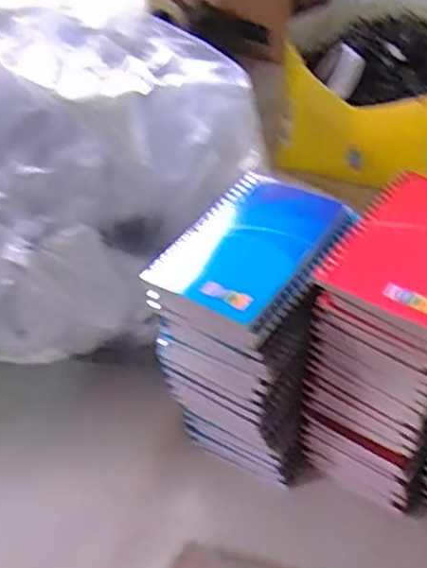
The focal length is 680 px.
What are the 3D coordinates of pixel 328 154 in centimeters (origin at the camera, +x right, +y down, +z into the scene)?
(12.8, -14.4, 76.0)

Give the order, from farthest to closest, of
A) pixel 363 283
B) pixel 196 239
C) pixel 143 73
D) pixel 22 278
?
pixel 143 73, pixel 22 278, pixel 196 239, pixel 363 283

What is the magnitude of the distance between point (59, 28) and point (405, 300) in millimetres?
402

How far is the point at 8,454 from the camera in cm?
57.4

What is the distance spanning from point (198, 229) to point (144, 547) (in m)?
0.24

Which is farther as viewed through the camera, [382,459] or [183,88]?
[183,88]

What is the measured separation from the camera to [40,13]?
24.18 inches

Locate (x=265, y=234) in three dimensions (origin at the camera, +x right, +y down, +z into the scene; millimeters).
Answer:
(35, -33, 455)

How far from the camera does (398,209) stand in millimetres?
454

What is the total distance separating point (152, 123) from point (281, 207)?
17.4cm

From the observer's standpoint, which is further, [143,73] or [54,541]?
[143,73]

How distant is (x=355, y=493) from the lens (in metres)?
0.52

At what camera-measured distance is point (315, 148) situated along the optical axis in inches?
30.23

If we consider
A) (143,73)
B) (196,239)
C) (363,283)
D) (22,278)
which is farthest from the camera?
(143,73)

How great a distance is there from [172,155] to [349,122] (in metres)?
0.23

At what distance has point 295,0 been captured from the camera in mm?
943

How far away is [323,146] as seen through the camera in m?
0.76

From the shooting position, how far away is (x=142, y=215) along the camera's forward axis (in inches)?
23.63

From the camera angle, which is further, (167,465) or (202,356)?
(167,465)

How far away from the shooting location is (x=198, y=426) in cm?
55.2

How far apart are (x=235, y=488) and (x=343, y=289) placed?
0.21 metres

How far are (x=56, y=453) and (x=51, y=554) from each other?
0.09 meters

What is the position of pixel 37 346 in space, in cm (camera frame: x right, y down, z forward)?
(-14.3, 5.1, 56.0)
